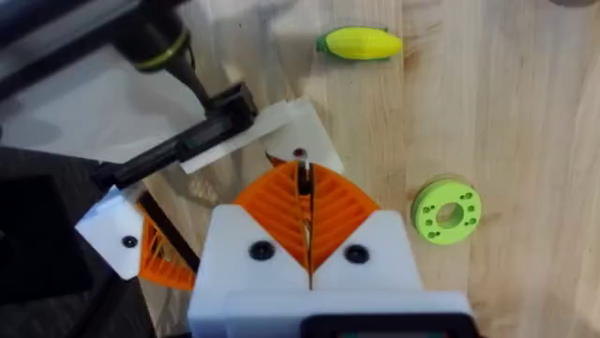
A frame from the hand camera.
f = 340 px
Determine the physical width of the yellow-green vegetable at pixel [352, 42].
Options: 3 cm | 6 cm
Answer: 3 cm
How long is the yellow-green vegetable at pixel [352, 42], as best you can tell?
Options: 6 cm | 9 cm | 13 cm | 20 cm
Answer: 9 cm
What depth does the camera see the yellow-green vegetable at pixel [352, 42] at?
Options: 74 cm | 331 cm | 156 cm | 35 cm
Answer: 35 cm
